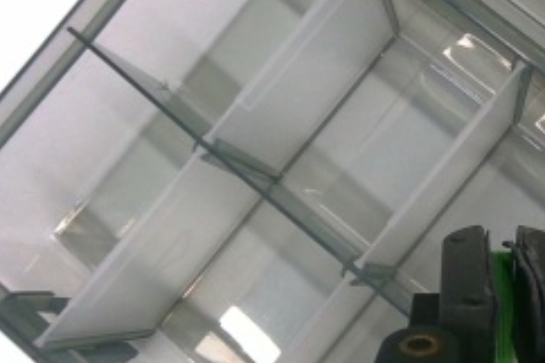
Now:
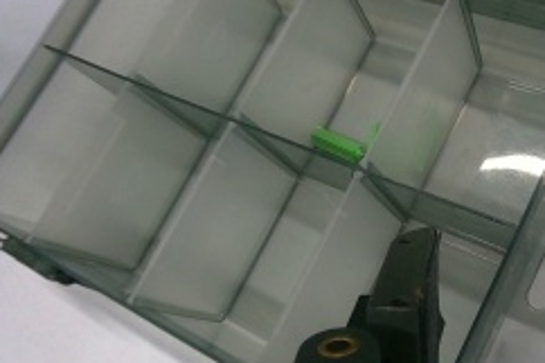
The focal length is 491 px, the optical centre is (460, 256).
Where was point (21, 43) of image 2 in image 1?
out of view
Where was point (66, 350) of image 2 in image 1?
out of view
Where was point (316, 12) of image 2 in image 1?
[482, 127]
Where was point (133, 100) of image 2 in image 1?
[203, 168]
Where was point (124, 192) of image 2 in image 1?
[163, 264]
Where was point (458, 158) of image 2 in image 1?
out of view
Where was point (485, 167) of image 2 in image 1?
out of view
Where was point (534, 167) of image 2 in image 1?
out of view
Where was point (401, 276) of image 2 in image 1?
on the gripper
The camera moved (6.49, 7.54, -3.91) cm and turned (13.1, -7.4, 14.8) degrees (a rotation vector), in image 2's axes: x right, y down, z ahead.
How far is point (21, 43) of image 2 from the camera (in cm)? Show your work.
Same point in image 1: out of view, so can't triangulate
Depth ~ 24.5 cm
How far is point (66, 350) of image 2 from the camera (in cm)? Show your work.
Same point in image 1: out of view, so can't triangulate
Depth ~ 19.4 cm
